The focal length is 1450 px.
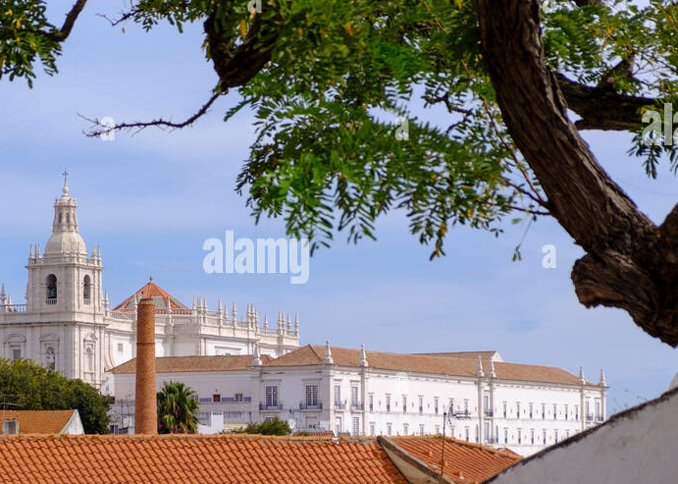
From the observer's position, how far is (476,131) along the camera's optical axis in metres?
8.44

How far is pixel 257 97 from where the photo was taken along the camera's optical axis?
24.2ft

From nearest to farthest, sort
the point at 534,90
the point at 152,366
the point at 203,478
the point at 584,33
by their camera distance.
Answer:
the point at 534,90, the point at 584,33, the point at 203,478, the point at 152,366

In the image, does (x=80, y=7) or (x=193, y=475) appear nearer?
(x=80, y=7)

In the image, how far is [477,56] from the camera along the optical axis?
26.2 ft

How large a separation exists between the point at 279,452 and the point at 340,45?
25.2 m

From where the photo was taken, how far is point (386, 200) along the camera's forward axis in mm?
7055

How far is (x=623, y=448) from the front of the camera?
40.1 ft

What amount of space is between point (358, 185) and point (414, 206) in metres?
0.51

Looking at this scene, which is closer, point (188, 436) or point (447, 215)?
point (447, 215)

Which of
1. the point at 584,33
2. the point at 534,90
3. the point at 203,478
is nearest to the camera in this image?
the point at 534,90

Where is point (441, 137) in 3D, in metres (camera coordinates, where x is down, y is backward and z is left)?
(-0.50, -7.07, -0.49)

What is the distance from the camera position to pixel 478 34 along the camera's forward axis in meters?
7.80

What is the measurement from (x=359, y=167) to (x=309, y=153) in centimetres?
27

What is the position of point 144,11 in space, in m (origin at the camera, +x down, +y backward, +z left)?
(-1.33, -8.43, 1.13)

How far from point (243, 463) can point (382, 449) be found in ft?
11.4

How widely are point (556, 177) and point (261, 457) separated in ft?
81.0

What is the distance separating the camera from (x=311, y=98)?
698 centimetres

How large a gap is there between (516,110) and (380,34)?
4.35 feet

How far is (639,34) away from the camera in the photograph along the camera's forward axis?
8513 mm

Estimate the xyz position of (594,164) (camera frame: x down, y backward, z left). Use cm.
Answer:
(-36, -694, -120)

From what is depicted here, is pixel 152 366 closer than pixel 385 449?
No

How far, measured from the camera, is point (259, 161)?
25.7 feet
